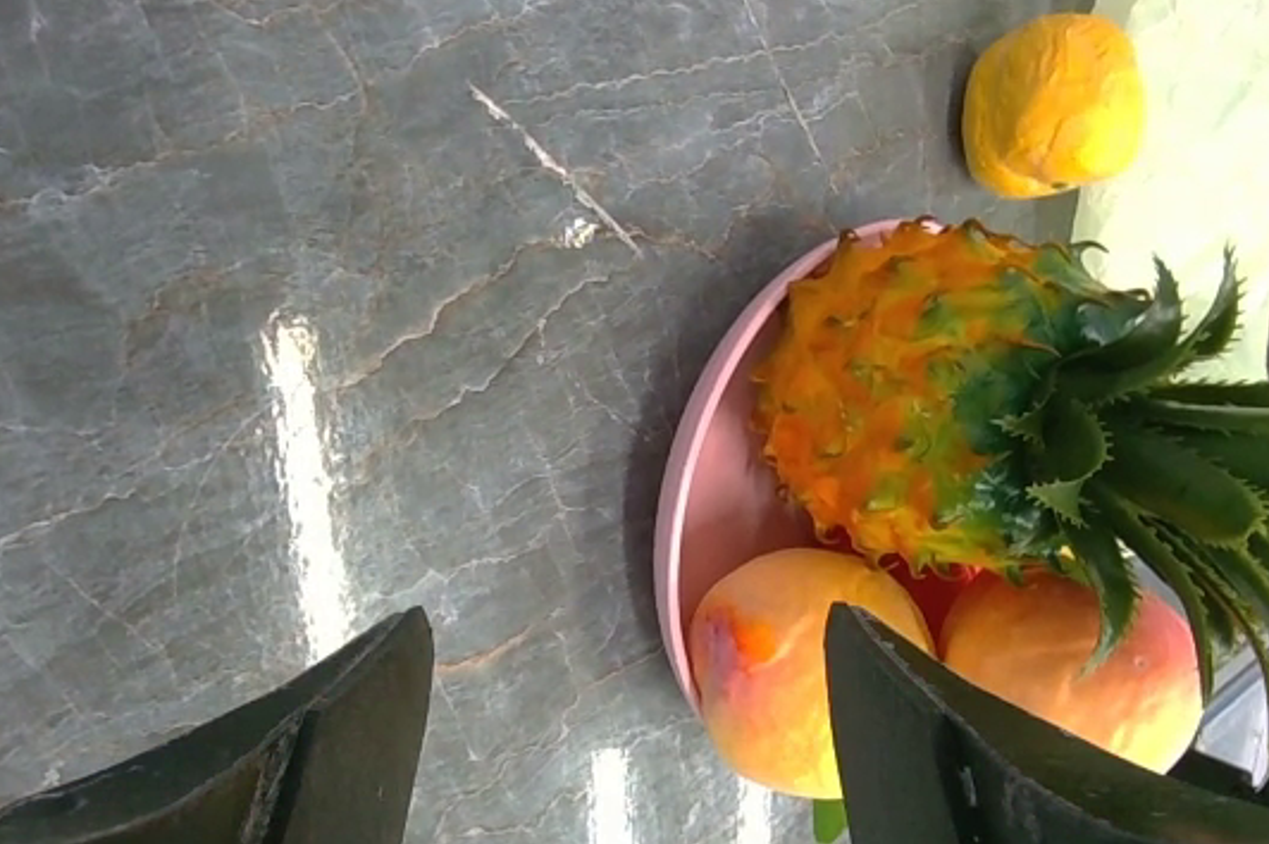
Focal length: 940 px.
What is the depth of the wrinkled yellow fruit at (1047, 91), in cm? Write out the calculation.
True size ≈ 6.0 cm
Opposite edges: (1030, 22), (1071, 186)
Apparent size = √((1071 - 1030)² + (186 - 22)²) = 169 px
Depth = focal length · true size / apparent size = 940 · 6.0 / 169 = 33.4 cm
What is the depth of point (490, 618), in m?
0.270
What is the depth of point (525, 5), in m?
0.231
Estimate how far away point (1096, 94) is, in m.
0.318
